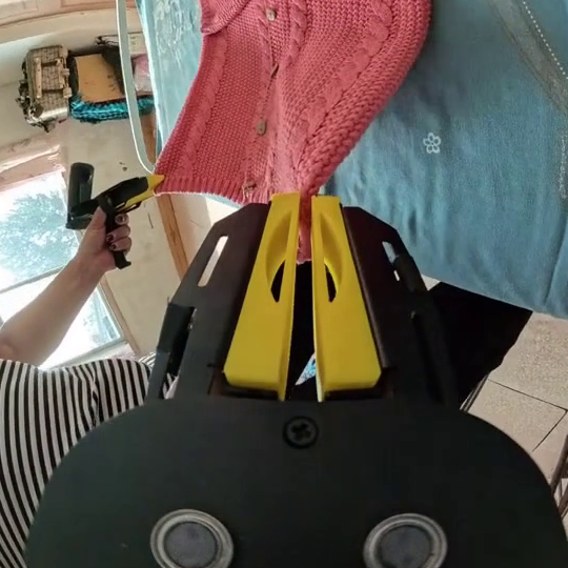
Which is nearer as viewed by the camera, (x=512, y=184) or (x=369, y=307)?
(x=369, y=307)

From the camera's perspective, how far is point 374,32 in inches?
7.79

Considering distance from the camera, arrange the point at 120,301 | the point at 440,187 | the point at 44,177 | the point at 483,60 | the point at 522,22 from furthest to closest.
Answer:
the point at 120,301
the point at 44,177
the point at 440,187
the point at 483,60
the point at 522,22

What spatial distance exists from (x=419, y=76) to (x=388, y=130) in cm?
6.8

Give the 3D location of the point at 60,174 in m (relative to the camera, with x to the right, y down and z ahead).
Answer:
(-2.181, -0.895, 2.229)

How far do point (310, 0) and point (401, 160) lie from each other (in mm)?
228

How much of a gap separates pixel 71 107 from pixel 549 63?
2514 millimetres

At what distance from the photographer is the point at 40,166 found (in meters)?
2.00

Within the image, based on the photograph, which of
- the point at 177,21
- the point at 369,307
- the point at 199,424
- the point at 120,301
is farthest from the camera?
the point at 120,301

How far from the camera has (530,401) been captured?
757mm

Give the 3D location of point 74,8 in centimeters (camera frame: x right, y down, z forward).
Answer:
(-131.3, -146.9, 93.9)

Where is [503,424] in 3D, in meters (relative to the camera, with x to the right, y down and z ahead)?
(0.793, 0.592, 0.884)

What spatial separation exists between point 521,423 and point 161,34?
174.6 centimetres

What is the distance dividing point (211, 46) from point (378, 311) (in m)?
0.51

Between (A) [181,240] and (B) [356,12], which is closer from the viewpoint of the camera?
(B) [356,12]

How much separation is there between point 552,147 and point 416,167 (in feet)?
0.46

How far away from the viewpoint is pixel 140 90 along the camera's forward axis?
5.731 ft

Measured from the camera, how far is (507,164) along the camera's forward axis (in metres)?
0.19

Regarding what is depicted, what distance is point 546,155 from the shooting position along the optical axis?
6.39 inches

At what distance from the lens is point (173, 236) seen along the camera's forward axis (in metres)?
3.20

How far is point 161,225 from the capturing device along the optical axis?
3077 mm

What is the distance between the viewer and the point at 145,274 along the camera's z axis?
3.21m

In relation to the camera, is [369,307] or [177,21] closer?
[369,307]
